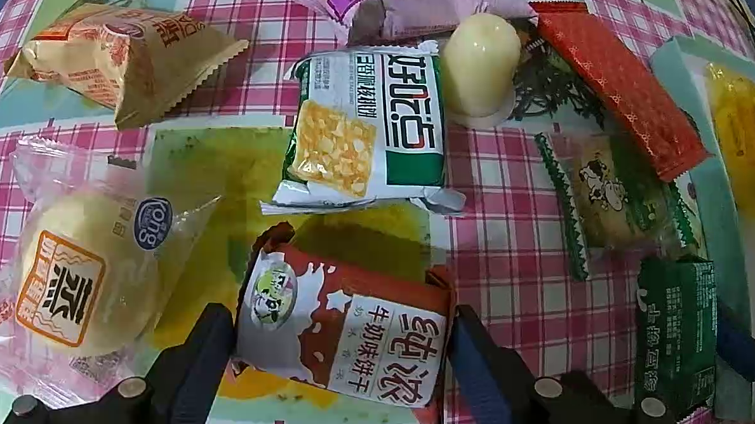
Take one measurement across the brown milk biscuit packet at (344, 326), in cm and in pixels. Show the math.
Actual span: about 6.4 cm
Endpoints: (239, 294), (444, 356)
Span in pixels = sqrt((444 - 239)^2 + (356 - 294)^2) = 214 px
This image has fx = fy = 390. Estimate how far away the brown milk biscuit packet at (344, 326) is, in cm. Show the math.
Distance = focal length * actual span / span in pixels = 390 * 6.4 / 214 = 11.7 cm
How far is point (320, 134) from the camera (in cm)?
12.8
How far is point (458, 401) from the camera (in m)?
0.13
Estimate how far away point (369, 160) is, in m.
0.12
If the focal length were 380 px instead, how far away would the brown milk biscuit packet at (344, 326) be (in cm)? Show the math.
Distance = focal length * actual span / span in pixels = 380 * 6.4 / 214 = 11.4 cm
